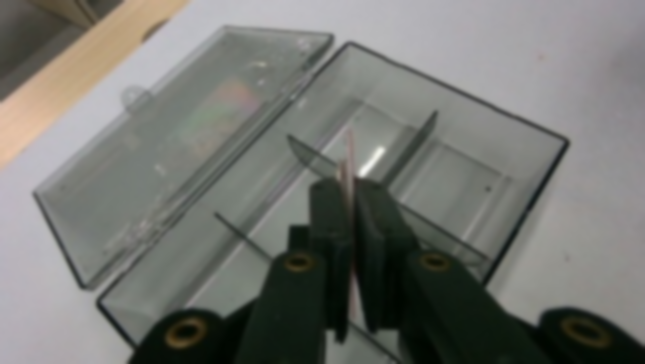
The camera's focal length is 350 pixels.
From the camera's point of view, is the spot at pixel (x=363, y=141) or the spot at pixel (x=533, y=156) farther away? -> It would be the spot at pixel (x=363, y=141).
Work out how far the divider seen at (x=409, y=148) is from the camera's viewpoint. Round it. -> Roughly 8 inches from the viewpoint.
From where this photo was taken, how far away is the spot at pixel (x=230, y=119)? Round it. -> The depth is 8 inches.
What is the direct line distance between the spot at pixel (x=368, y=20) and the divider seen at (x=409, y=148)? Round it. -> Close to 5 inches.
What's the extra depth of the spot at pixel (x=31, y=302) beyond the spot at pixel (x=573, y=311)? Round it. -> Approximately 5 inches.
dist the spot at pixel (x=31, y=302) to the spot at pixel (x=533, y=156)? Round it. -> Estimated: 11 inches.
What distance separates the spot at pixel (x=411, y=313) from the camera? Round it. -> That's 3 inches.
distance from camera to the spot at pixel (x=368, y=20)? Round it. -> 11 inches from the camera.
